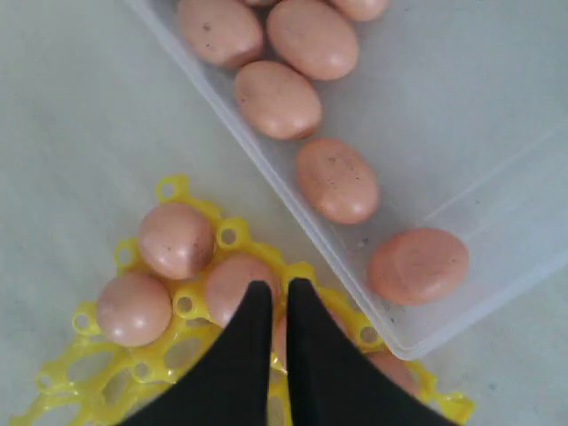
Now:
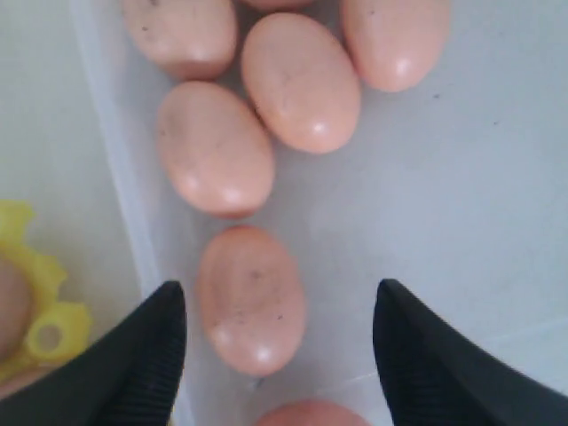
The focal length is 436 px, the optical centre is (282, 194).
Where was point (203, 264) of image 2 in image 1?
[298, 168]
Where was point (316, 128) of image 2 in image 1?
[333, 61]
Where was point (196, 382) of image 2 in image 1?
[325, 255]
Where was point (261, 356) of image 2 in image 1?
[356, 206]
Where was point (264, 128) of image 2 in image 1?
[300, 75]
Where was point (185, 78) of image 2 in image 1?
[242, 66]
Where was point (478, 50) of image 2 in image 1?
out of view
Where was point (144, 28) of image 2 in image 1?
[207, 45]
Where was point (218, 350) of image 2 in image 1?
[328, 212]
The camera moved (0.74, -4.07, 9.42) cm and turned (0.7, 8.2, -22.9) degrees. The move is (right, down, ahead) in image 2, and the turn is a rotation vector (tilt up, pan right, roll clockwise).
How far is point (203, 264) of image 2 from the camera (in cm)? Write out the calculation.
Same point in image 1: (298, 168)
Lens distortion: small
Corrected for the turn = (298, 168) rotated by (-0.7, -8.2, 22.9) degrees = (245, 169)
Disparity in y = 169 - 264 = -95 px
Pixels from centre = 169 - 194 = -25 px
Depth = (focal length * move down - pixels from centre * move ahead) / disparity = (436 * (-4.07) - (-25) * 9.42) / (-95) = (-1774.52 - (-235.5)) / (-95) = -1539.02 / (-95) = 16.2 cm
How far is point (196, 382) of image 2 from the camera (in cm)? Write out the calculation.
Same point in image 1: (325, 255)
Lens distortion: small
Corrected for the turn = (325, 255) rotated by (-0.7, -8.2, 22.9) degrees = (236, 260)
Disparity in y = 260 - 382 = -122 px
Pixels from centre = 260 - 194 = 66 px
Depth = (focal length * move down - pixels from centre * move ahead) / disparity = (436 * (-4.07) - 66 * 9.42) / (-122) = (-1774.52 - 621.72) / (-122) = -2396.24 / (-122) = 19.6 cm
